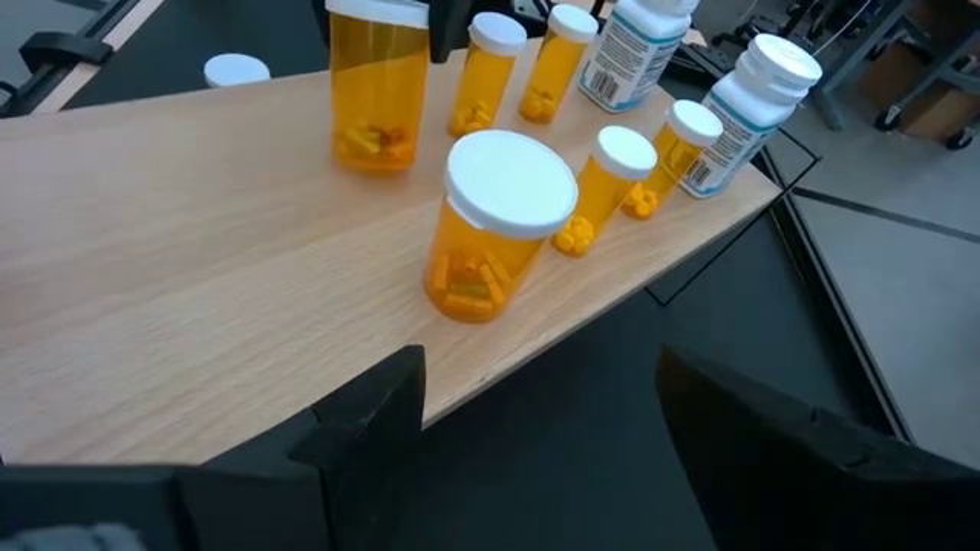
1. Would a student be correct in claiming the camera is closer to the white-capped bottle located at <754, 98> than to the round white cap located at <512, 189>?
no
2. If I crop a thin strip at a time from the right side, which of the round white cap located at <512, 189> or the white-capped bottle located at <754, 98> stays in the picture longer?
the round white cap
3. For someone facing the camera, would it be right to tell them the white-capped bottle located at <754, 98> is on their left compared to the round white cap located at <512, 189>?
yes
4. Is the claim 'the round white cap located at <512, 189> is nearer the camera than the white-capped bottle located at <754, 98>' false?
no
